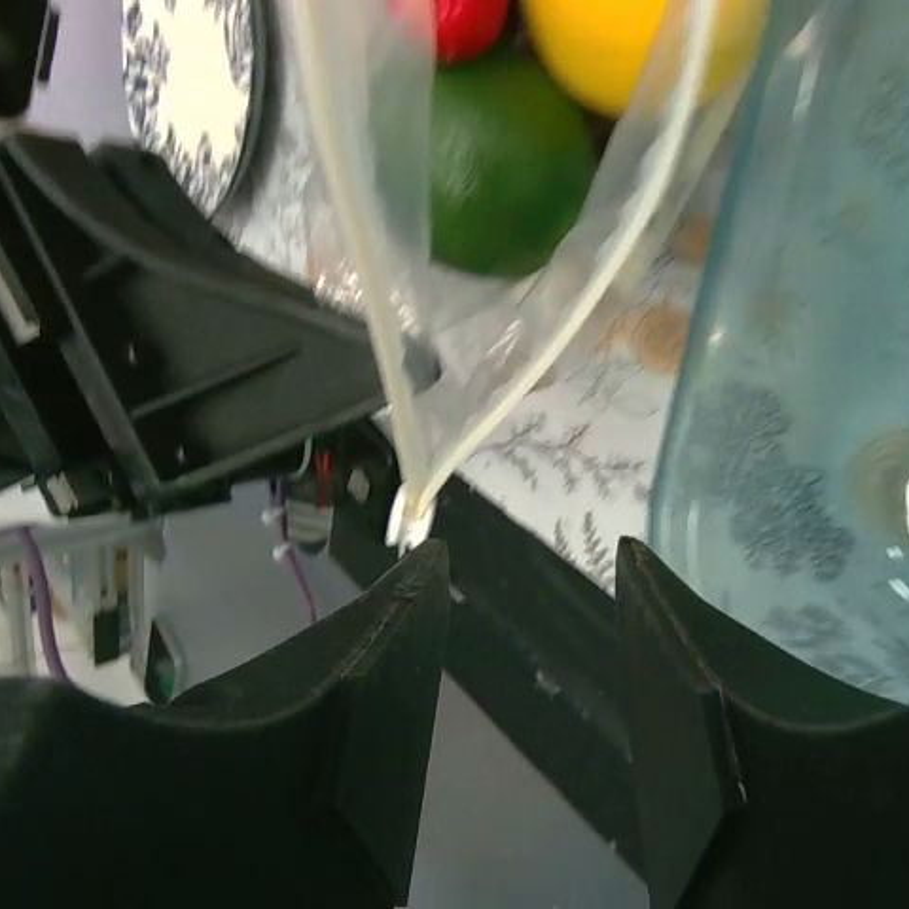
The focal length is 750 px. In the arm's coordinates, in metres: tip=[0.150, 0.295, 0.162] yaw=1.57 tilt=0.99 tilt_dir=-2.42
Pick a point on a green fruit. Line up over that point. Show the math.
Green fruit: at (510, 152)
Where the gripper would land: (844, 461)
Offset right in the picture ≈ -0.042 m
Offset up in the picture ≈ 0.088 m
Picture right, in the arm's axes = (cos(yaw), sin(yaw)) = (cos(1.57), sin(1.57)) = (0.001, 1.000)
Picture up, in the arm's axes = (-sin(yaw), cos(yaw)) = (-1.000, 0.001)
Move = offset right * picture right + offset up * picture up = -0.042 * (0.001, 1.000) + 0.088 * (-1.000, 0.001) = (-0.088, -0.042) m
New position = tip + move = (0.150, 0.295) + (-0.088, -0.042) = (0.062, 0.253) m
Distance to move = sqrt((-0.088)^2 + (-0.042)^2) = 0.098 m
Lined up to begin with (within 0.02 m)? 0.098 >= 0.02, so no
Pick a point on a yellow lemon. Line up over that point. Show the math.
Yellow lemon: at (595, 42)
Where the gripper would land: (844, 461)
Offset right in the picture ≈ -0.025 m
Offset up in the picture ≈ 0.112 m
Picture right, in the arm's axes = (cos(yaw), sin(yaw)) = (cos(1.57), sin(1.57)) = (0.001, 1.000)
Picture up, in the arm's axes = (-sin(yaw), cos(yaw)) = (-1.000, 0.001)
Move = offset right * picture right + offset up * picture up = -0.025 * (0.001, 1.000) + 0.112 * (-1.000, 0.001) = (-0.112, -0.025) m
New position = tip + move = (0.150, 0.295) + (-0.112, -0.025) = (0.038, 0.270) m
Distance to move = sqrt((-0.112)^2 + (-0.025)^2) = 0.115 m
Lined up to begin with (within 0.02 m)? 0.115 >= 0.02, so no
